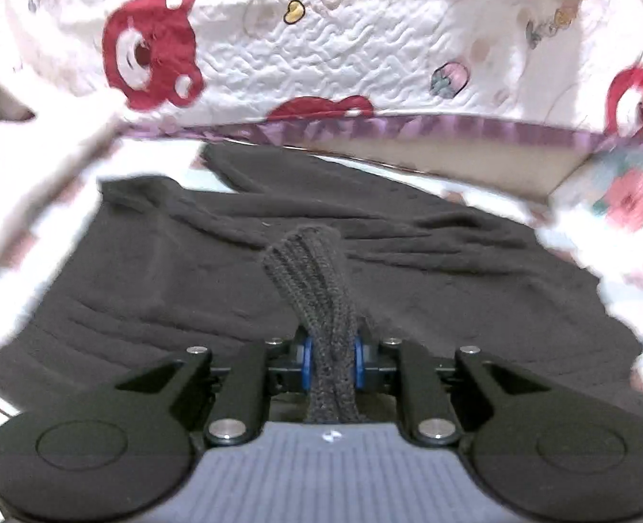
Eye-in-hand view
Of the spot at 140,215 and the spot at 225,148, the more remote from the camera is the spot at 225,148.
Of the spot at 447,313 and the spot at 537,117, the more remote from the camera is the spot at 537,117.
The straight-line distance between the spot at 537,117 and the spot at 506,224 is 25.4 centimeters.
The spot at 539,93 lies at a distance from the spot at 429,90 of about 21.9 centimeters.
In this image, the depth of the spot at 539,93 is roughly 51.7 centimeters.
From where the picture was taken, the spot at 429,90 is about 54.5 centimeters away.
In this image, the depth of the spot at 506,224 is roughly 48.4 centimeters.
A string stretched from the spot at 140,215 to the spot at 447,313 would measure 37.1 centimeters.
